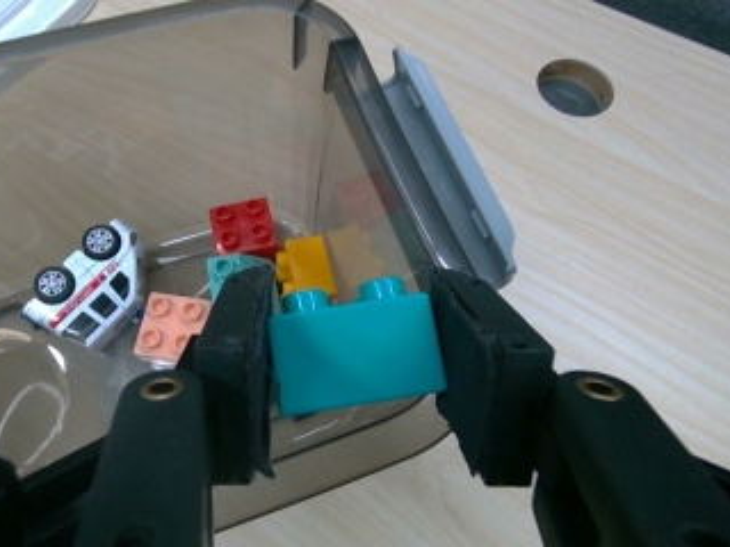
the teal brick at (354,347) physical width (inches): 0.7
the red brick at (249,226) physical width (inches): 1.3
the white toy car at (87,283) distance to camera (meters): 0.225
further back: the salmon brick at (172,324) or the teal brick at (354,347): salmon brick
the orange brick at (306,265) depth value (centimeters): 23.7
